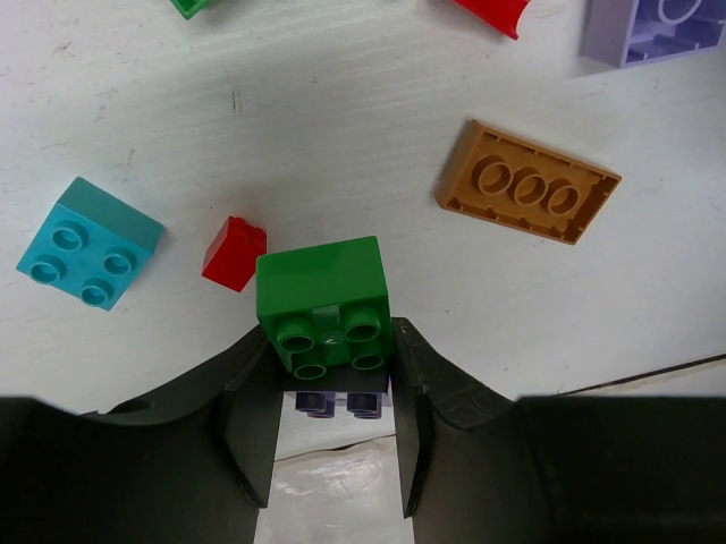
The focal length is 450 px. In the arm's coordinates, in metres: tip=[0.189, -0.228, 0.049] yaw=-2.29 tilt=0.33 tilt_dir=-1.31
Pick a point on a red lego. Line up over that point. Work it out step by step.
Red lego: at (241, 243)
Going straight down, the gripper lands at: (338, 326)
Offset right in the image: about -0.031 m
Offset up in the image: about 0.020 m
Image right, in the arm's axes = (cos(yaw), sin(yaw)) = (cos(-2.29), sin(-2.29)) = (-0.659, -0.752)
Image up, in the arm's axes = (-sin(yaw), cos(yaw)) = (0.752, -0.659)
Move = offset right * image right + offset up * image up = -0.031 * (-0.659, -0.752) + 0.020 * (0.752, -0.659) = (0.035, 0.010) m
Target = tip + move = (0.189, -0.228) + (0.035, 0.010) = (0.224, -0.218) m
Length of the move = sqrt(0.035^2 + 0.010^2) = 0.036 m
Lined up to begin with (within 0.02 m)? 0.036 >= 0.02, so no
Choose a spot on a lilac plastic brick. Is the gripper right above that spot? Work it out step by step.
Lilac plastic brick: at (629, 33)
Going straight down, the gripper lands at: (338, 326)
Offset right in the image: about 0.089 m
Offset up in the image: about 0.083 m
Image right, in the arm's axes = (cos(yaw), sin(yaw)) = (cos(-2.29), sin(-2.29)) = (-0.659, -0.752)
Image up, in the arm's axes = (-sin(yaw), cos(yaw)) = (0.752, -0.659)
Move = offset right * image right + offset up * image up = 0.089 * (-0.659, -0.752) + 0.083 * (0.752, -0.659) = (0.004, -0.122) m
Target = tip + move = (0.189, -0.228) + (0.004, -0.122) = (0.193, -0.350) m
Length of the move = sqrt(0.004^2 + (-0.122)^2) = 0.122 m
Lined up (within 0.02 m)? 0.122 >= 0.02, so no
